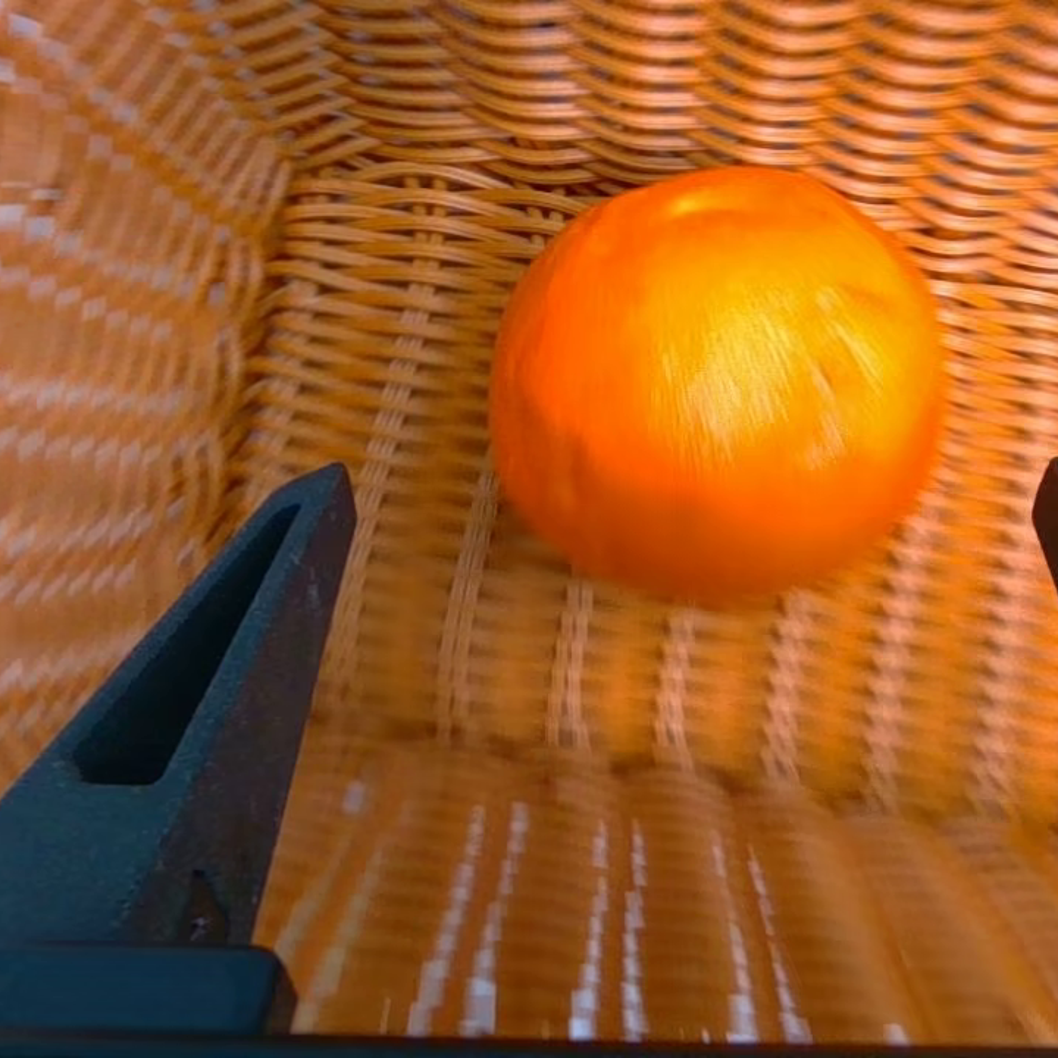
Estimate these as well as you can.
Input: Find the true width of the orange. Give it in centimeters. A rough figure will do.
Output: 8
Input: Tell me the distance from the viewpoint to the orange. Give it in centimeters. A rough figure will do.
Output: 15
